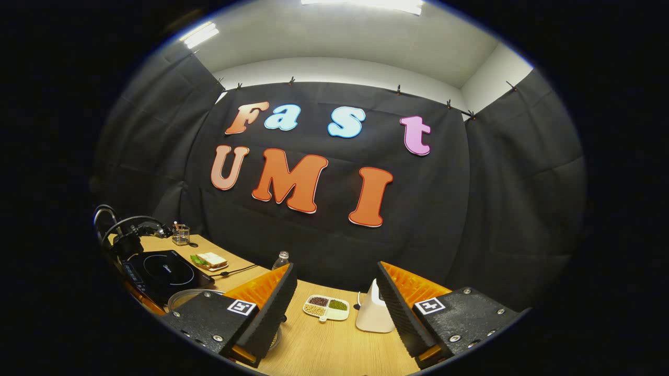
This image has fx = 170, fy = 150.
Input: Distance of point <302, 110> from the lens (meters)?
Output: 0.863 m
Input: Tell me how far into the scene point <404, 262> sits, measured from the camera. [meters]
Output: 0.690 m
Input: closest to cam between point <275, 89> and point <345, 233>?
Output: point <345, 233>
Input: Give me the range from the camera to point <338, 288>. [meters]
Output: 0.708 m
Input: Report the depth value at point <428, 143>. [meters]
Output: 0.786 m
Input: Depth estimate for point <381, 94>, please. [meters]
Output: 0.896 m
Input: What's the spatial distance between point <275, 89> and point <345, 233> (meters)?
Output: 1.215 m
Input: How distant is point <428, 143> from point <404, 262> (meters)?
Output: 0.711 m
